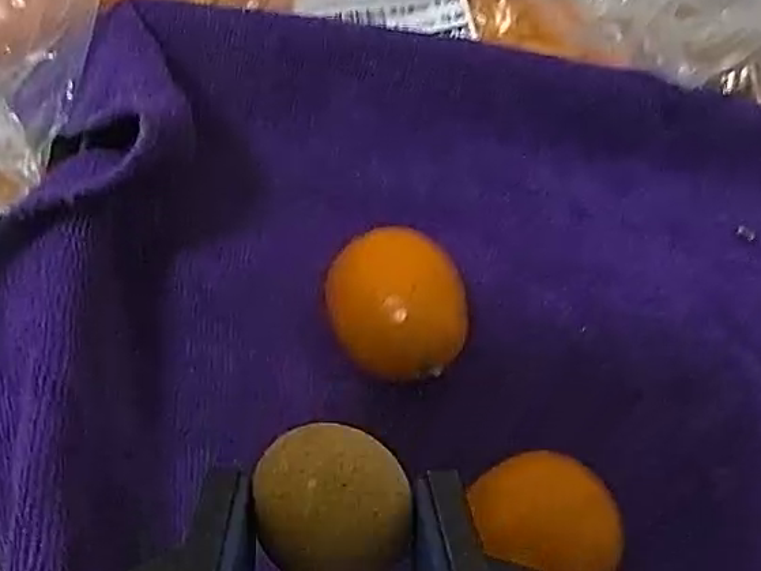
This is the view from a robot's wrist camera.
Input: distance camera the purple towel
Use cm.
Output: Looks like 25.4 cm.
Input: Does the oval orange fruit seen at (399, 311) stretch wider than 7 cm? True or false?
Output: false
